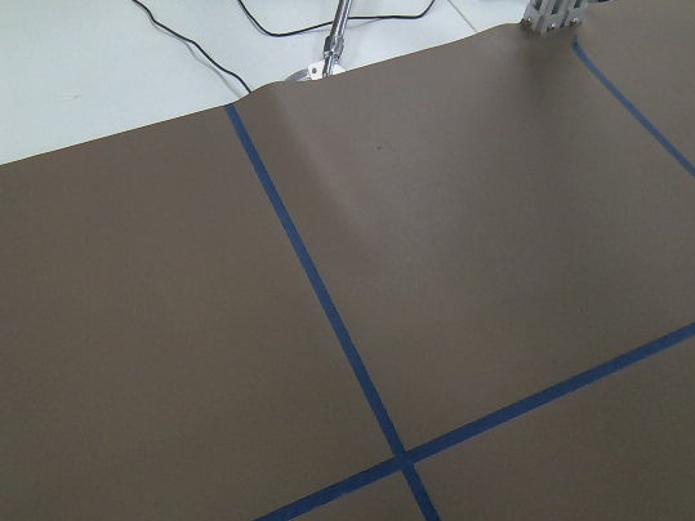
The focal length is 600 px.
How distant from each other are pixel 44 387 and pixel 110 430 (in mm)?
65

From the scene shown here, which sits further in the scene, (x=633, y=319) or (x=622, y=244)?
(x=622, y=244)

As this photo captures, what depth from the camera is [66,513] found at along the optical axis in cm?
40.2

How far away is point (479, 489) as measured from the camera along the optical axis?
42.7 cm

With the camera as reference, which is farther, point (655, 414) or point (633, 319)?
point (633, 319)

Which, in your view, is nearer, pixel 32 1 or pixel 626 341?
pixel 626 341

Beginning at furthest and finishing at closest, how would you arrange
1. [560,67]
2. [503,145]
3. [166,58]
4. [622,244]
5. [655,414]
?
[166,58], [560,67], [503,145], [622,244], [655,414]

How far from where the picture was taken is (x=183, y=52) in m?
0.828

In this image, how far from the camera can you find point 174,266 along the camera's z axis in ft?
1.689

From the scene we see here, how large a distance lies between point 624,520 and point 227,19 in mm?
787

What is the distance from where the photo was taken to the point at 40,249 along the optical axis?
0.517 m

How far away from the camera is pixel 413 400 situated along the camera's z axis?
46.1 cm

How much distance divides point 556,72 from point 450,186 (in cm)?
21.4

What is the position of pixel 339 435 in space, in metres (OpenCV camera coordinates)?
(-0.006, 0.130, 0.443)

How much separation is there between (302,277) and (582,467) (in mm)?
263

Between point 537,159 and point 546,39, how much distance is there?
0.190 m

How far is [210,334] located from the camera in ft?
1.580

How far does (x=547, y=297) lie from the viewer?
0.519 m

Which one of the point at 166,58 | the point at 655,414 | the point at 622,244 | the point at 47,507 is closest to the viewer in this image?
the point at 47,507

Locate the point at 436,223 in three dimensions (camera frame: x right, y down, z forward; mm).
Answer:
(82, -34, 556)

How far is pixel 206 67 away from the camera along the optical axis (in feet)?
2.675

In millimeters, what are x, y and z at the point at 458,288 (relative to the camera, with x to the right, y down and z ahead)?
(95, 24, 519)

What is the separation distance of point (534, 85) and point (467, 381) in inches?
14.25
